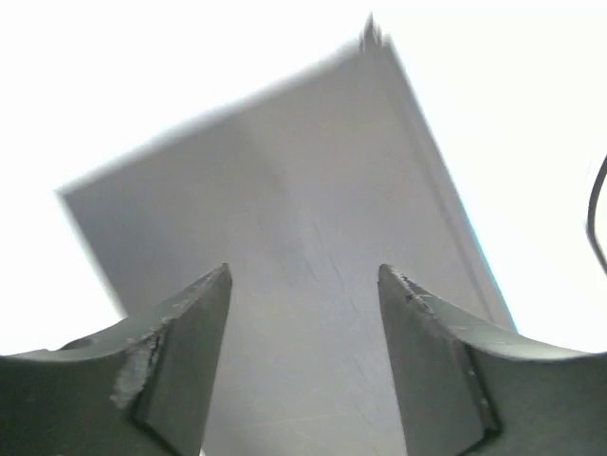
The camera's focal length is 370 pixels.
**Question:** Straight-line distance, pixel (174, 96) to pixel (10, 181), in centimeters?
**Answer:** The vector from pixel (174, 96) to pixel (10, 181) has a length of 15.8 cm.

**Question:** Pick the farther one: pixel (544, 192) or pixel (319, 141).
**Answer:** Of pixel (544, 192) and pixel (319, 141), the more remote from the camera is pixel (544, 192).

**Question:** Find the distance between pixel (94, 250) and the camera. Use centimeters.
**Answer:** The estimated depth of pixel (94, 250) from the camera is 28.6 cm.

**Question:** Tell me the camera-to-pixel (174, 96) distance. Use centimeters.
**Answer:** The depth of pixel (174, 96) is 32.7 cm.

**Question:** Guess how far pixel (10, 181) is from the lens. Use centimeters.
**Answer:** Pixel (10, 181) has a depth from the camera of 31.7 cm.

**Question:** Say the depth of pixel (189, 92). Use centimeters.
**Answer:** The distance from the camera to pixel (189, 92) is 32.9 cm.

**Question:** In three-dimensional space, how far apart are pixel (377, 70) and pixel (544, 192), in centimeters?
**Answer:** Measured in 3D, the distance from pixel (377, 70) to pixel (544, 192) is 21.4 cm.

